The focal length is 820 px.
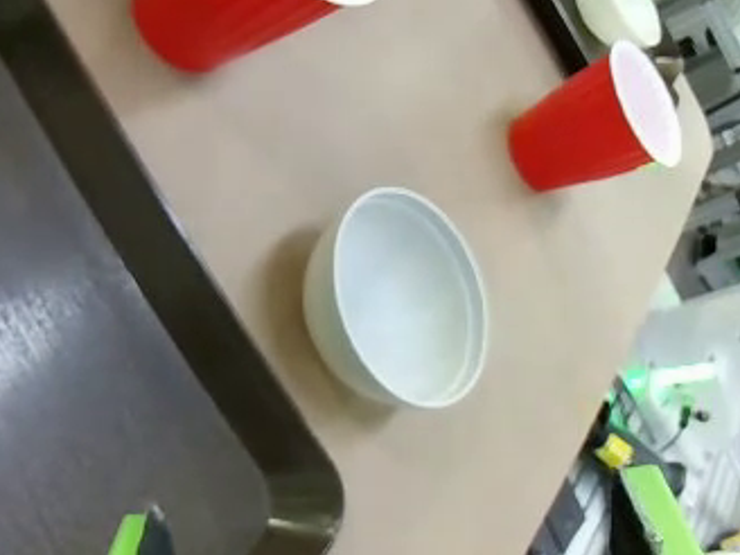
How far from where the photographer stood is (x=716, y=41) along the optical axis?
2.305m

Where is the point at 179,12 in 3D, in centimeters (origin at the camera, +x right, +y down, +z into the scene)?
(-8.8, -12.1, 35.6)

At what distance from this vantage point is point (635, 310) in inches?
27.21

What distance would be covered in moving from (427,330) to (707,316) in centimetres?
60.0

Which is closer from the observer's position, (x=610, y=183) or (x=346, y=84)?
(x=346, y=84)

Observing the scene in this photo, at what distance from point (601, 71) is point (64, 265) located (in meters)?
0.388

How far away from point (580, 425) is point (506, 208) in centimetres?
16.6

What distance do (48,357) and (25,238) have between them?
0.158 ft

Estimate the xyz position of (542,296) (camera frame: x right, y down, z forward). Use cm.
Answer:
(12.4, 1.5, 58.0)

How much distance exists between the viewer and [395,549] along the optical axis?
40.9cm

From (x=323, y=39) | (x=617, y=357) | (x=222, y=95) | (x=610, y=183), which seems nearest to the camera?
(x=222, y=95)

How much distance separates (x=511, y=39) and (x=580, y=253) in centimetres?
19.0

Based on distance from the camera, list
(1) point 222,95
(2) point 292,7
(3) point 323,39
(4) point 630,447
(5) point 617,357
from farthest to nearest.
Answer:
(4) point 630,447
(5) point 617,357
(3) point 323,39
(1) point 222,95
(2) point 292,7

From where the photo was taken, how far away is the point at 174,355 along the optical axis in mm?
344

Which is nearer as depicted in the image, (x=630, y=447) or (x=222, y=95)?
(x=222, y=95)

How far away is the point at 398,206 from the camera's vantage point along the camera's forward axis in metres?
0.422

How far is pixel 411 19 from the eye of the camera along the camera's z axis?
55.9 centimetres

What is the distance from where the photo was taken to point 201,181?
15.11 inches

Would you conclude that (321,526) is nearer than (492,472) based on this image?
Yes

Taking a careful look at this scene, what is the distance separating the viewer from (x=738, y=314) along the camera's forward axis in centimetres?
89.7

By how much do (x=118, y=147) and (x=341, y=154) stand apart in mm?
169

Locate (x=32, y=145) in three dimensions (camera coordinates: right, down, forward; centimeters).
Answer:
(-14.0, -5.3, 31.7)

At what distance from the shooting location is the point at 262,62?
437mm
